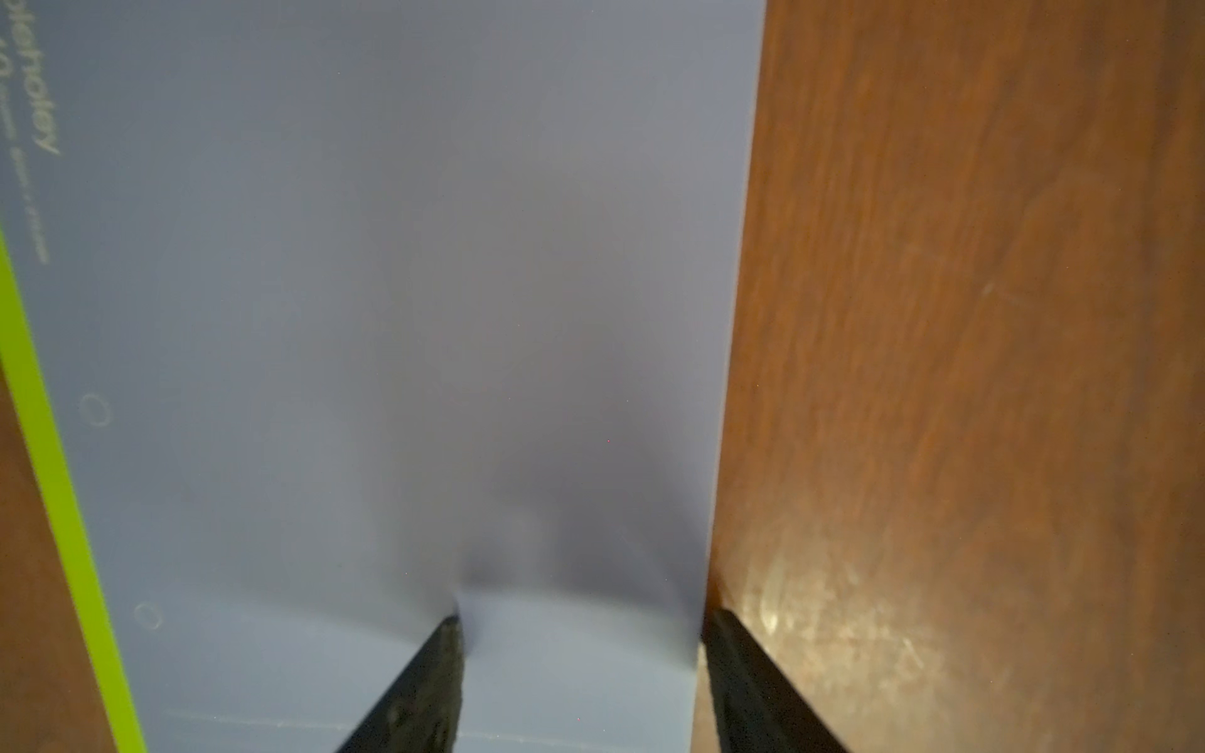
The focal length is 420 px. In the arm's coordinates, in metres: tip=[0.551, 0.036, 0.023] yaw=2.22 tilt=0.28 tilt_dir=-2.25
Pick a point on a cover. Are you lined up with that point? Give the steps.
Cover: pixel (391, 293)
Going straight down, the gripper lands at: (596, 609)
Error right in the image ≈ -0.041 m
Error up in the image ≈ 0.068 m
Image right, in the arm's axes = (cos(yaw), sin(yaw)) = (cos(2.22), sin(2.22)) = (-0.605, 0.797)
Image up, in the arm's axes = (-sin(yaw), cos(yaw)) = (-0.797, -0.605)
Move = error right * image right + error up * image up = -0.041 * (-0.605, 0.797) + 0.068 * (-0.797, -0.605) = (-0.029, -0.074) m
Goal = tip + move = (0.551, 0.036) + (-0.029, -0.074) = (0.522, -0.038) m
Length of the move = sqrt((-0.029)^2 + (-0.074)^2) = 0.079 m
Lined up (within 0.02 m)? 0.079 >= 0.02, so no
